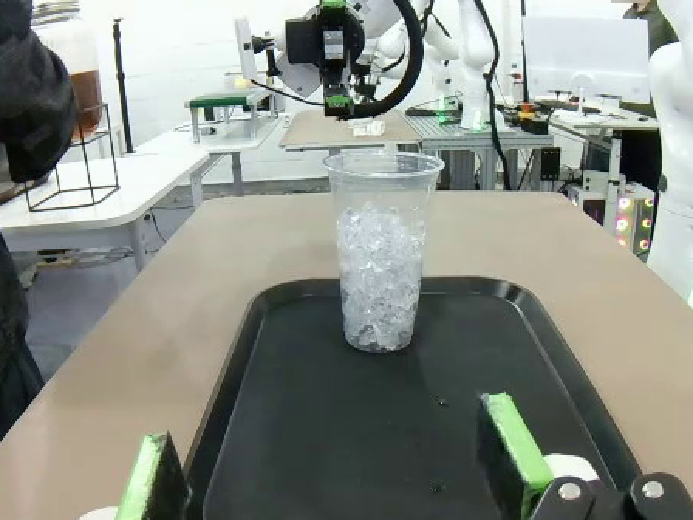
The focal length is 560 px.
Tell me if point (139, 188) is beyond 2000 mm from the camera. no
depth of point (543, 121) Looks like 2329 mm.
What's the camera depth reading for point (508, 25)? Its depth is about 3294 mm.
Estimate how far point (543, 121) lies from point (684, 271) in the physical scene. That's roughly 1767 mm.
camera-to-point (602, 375) minus camera-to-point (596, 424)? By about 67 mm.
please estimate depth for point (684, 271) Close to 720 mm.
